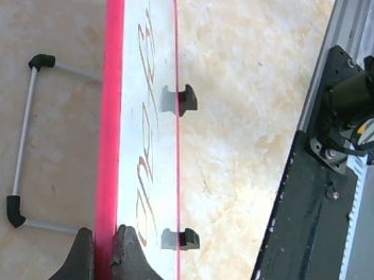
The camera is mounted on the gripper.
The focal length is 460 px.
distance from camera to the surface at (262, 274)? Give it in inches. No need to be exact. Write numbers in words.
Twenty inches.
Is the surface at (223, 244) nearer than 30 inches to the camera or not? Reply YES or NO.
YES.
the camera and the surface at (60, 79) less than 20 inches apart? Reply YES or NO.
YES.
From the camera's point of view, is the surface at (297, 264) more than 30 inches away? Reply YES or NO.
NO.
